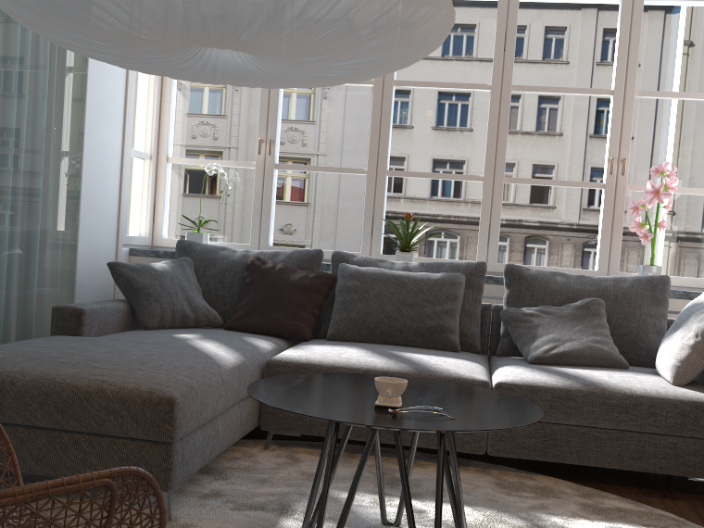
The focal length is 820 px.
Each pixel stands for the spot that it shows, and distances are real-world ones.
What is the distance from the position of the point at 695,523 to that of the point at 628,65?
2733mm

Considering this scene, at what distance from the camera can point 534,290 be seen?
162 inches

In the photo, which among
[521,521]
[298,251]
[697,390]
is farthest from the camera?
[298,251]

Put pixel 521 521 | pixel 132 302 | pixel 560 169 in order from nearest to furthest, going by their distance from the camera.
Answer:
pixel 521 521, pixel 132 302, pixel 560 169

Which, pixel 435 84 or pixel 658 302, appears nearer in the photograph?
pixel 658 302

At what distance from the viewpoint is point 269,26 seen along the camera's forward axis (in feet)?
7.29

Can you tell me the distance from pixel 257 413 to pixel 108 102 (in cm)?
200

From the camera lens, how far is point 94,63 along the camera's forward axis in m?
4.25

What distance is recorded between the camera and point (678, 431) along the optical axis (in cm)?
319

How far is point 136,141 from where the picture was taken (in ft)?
120

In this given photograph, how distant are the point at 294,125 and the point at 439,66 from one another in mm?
11680

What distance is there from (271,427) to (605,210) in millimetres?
2405

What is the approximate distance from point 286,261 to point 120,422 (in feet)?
6.41

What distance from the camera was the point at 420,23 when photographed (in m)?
2.37

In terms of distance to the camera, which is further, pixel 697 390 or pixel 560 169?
pixel 560 169

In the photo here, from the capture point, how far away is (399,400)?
2.21 metres

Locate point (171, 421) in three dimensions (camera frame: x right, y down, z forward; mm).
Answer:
(-551, 484, 2486)

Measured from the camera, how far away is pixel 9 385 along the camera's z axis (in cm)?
257

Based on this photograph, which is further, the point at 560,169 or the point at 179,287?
the point at 560,169

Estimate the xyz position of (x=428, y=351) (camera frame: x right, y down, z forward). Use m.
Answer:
(0.36, 0.41, 3.85)

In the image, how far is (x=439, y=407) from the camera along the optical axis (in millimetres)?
2246

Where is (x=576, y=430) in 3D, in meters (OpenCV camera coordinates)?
(0.90, 0.67, 3.26)

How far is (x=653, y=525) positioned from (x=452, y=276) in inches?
65.1
